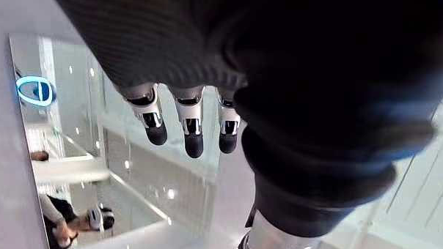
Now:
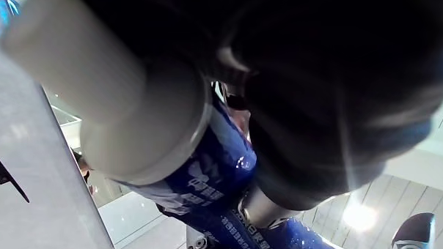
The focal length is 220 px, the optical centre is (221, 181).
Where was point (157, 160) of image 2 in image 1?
out of view
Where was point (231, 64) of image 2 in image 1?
on the gripper
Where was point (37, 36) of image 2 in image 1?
out of view
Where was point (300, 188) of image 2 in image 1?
on the gripper
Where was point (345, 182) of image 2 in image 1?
on the gripper
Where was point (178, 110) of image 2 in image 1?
out of view
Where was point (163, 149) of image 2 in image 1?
out of view
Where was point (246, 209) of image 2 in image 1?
on the gripper
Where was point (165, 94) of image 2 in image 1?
out of view
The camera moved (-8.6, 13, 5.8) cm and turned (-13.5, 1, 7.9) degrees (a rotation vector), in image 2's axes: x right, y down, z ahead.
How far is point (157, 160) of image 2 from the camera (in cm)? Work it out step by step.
Match in image 1: out of view, so can't triangulate
Estimated depth ≈ 6.9 cm
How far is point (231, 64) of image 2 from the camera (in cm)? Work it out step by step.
Match in image 1: it moves with the camera, so can't triangulate
Estimated depth ≈ 6.0 cm
